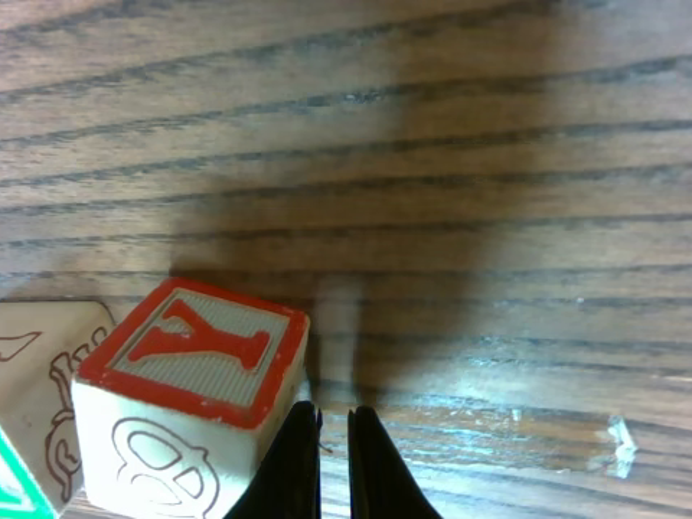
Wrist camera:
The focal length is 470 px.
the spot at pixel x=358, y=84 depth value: 2.7 inches
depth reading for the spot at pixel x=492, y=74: 2.6 inches
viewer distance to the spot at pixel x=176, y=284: 3.5 inches
